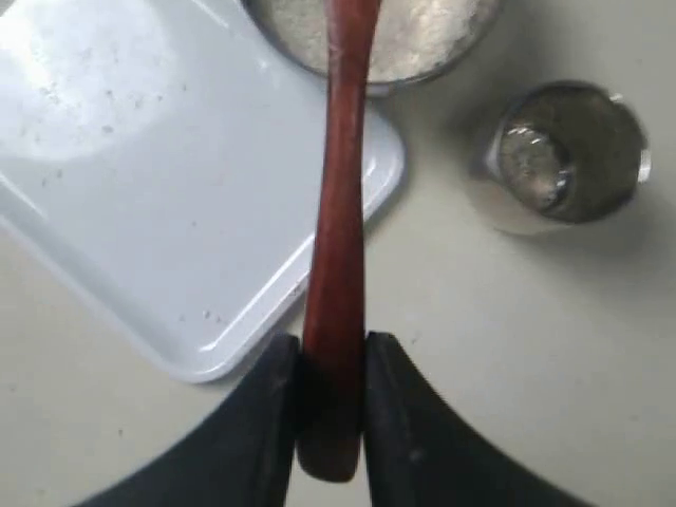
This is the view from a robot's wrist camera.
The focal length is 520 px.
> Does the point at x=521, y=370 lie beyond 0.4 m of the camera? (Y/N)
N
> What's the depth of the point at x=276, y=98 in this frame?
I'd estimate 0.304 m.
> Estimate the true distance between the point at x=521, y=370 and the point at x=276, y=98.
That's roughly 0.210 m.
> Depth to the point at x=492, y=435, please.
0.296 m, roughly.
> Could you work out the distance between the point at x=126, y=139 and the point at x=431, y=119?
Roughly 0.178 m in a straight line.
